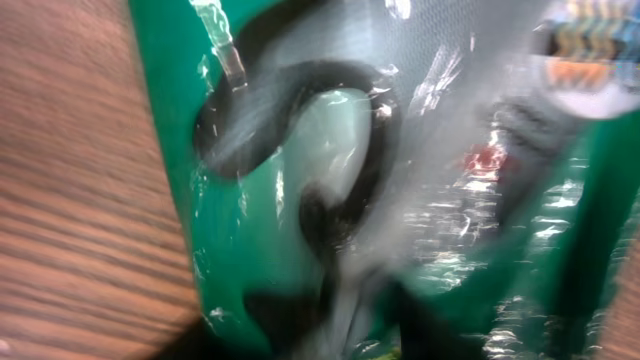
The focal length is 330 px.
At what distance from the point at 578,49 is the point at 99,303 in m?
0.150

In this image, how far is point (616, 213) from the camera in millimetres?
100

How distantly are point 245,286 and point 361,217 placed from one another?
0.122 feet

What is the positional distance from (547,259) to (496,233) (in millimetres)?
23

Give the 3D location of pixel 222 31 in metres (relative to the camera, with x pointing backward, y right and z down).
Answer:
(-0.073, -0.021, -0.033)

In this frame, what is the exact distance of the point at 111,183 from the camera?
8.5cm

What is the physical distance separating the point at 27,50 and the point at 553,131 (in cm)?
13.4

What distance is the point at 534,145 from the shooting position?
0.297 feet

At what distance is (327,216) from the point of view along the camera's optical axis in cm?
9.1

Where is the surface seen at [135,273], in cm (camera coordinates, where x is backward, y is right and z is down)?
(-9.3, -5.3, 2.7)

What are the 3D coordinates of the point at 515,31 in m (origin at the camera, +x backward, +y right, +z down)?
(-0.079, 0.049, -0.037)

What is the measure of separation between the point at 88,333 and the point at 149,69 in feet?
0.271

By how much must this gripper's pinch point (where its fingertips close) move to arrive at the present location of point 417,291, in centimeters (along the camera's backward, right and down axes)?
(-0.5, 3.1, 0.0)

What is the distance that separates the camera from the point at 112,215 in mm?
87

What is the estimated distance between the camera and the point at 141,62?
0.249 feet

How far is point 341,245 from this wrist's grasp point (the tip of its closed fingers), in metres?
0.017

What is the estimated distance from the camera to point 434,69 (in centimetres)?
8.0

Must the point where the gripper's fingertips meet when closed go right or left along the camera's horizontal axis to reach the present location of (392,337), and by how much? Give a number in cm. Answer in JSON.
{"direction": "right", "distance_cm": 2.0}

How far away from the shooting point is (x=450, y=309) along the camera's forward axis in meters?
0.104

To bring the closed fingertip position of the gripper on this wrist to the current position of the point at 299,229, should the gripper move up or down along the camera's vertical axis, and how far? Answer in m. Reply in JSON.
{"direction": "up", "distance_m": 0.021}

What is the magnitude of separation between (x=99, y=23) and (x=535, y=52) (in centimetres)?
10.5

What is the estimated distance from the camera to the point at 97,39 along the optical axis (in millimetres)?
74
